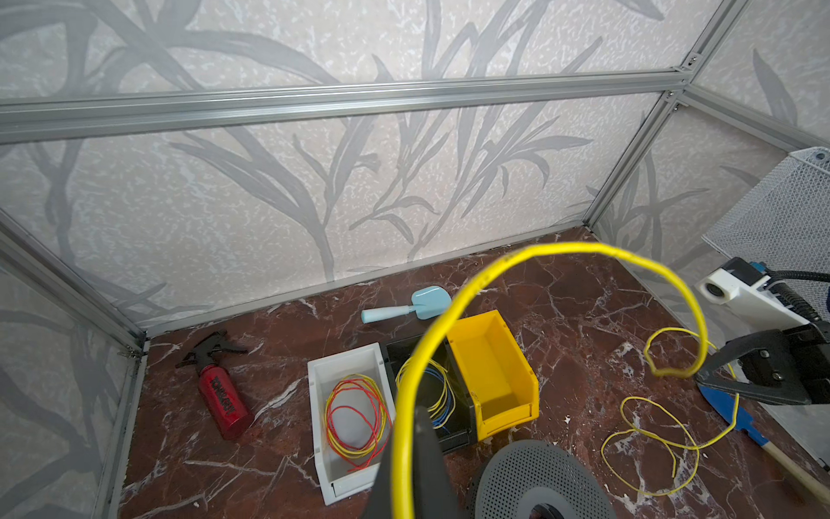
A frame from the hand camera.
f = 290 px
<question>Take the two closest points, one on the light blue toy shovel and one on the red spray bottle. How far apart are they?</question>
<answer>22.0 centimeters</answer>
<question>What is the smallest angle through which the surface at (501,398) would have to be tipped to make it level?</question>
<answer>0 degrees</answer>
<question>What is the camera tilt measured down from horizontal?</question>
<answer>48 degrees</answer>
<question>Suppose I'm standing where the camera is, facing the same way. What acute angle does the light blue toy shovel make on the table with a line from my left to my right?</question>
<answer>22 degrees</answer>
